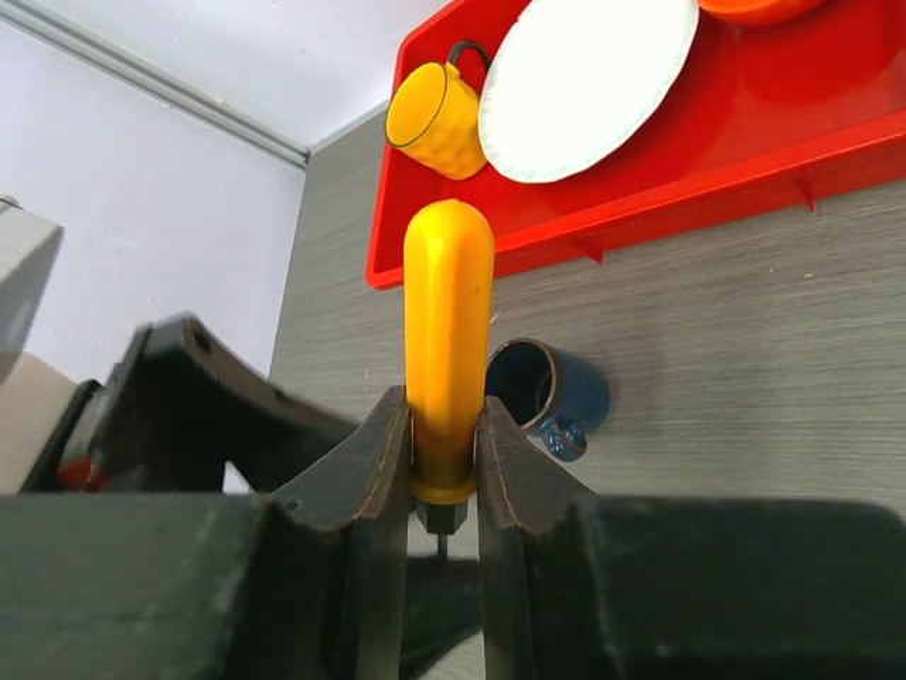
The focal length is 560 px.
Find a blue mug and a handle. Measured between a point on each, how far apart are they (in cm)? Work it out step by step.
Blue mug: at (555, 395), depth ≈ 34.8 cm
Handle: at (561, 432), depth ≈ 34.9 cm
Offset across the image ≈ 2.4 cm
Depth offset = 34.9 − 34.8 = 0.1 cm
Total distance = √(offset across the image² + depth offset²) = √(2.4² + 0.1²) = 2.4 cm
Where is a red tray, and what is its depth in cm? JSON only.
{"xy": [784, 114], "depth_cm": 36.3}
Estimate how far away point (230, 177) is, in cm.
85.8
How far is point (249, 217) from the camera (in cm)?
87.4
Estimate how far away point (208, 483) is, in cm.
17.2
